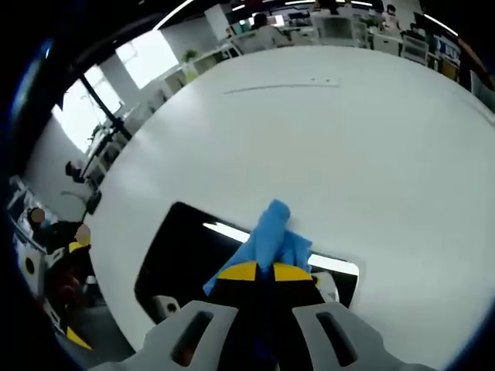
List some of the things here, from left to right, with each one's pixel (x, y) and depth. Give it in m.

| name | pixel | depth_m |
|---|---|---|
| green potted plant | [190, 73] | 2.782 |
| black tablet | [191, 244] | 0.164 |

